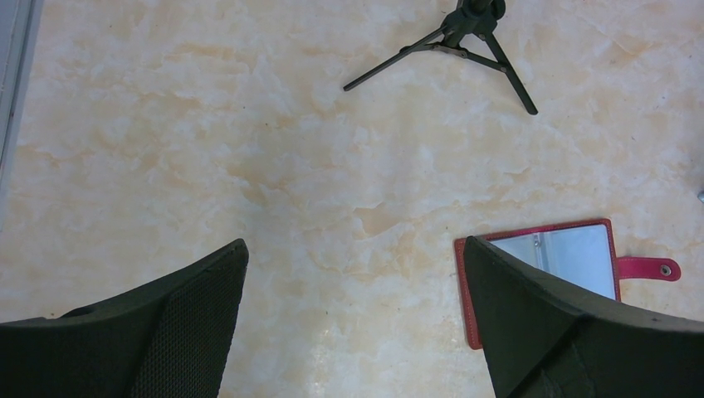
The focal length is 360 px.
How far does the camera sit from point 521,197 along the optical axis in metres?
0.350

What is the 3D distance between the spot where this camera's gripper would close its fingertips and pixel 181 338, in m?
0.075

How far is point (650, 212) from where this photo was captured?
361 mm

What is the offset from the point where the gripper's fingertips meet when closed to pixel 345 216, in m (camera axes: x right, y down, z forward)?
(-0.011, -0.003, 0.185)

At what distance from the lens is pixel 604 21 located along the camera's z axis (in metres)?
0.366

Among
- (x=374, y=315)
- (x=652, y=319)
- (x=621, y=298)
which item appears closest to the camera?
(x=652, y=319)

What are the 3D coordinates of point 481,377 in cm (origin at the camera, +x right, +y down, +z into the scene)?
(11.8, 17.0, 33.8)

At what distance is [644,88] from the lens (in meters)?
0.367

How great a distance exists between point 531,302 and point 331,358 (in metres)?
0.273

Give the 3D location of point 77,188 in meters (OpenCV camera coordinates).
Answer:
(-0.249, -0.009, 0.315)

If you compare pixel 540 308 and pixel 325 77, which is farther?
pixel 325 77

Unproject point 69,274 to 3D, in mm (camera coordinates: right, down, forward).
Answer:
(-253, 66, 311)

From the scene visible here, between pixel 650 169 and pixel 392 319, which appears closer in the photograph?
pixel 392 319

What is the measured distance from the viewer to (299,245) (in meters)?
0.330

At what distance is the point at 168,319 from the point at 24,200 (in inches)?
13.22

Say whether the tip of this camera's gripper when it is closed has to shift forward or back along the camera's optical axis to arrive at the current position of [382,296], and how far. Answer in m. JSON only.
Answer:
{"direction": "forward", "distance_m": 0.185}

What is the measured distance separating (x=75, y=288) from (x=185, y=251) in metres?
0.099

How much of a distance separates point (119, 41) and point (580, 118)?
0.449m

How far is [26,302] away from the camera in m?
0.307

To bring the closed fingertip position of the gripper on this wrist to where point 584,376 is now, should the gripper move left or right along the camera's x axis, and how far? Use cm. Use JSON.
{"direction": "right", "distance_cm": 4.5}

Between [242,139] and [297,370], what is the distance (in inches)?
8.53

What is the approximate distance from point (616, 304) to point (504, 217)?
10.96 inches

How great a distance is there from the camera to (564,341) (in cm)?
7.8

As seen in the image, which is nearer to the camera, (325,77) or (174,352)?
(174,352)

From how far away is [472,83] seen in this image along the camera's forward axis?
1.151ft

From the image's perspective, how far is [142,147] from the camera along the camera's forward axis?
32.1 cm

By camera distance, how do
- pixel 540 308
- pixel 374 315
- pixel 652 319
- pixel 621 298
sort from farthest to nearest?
pixel 621 298 > pixel 374 315 > pixel 540 308 > pixel 652 319
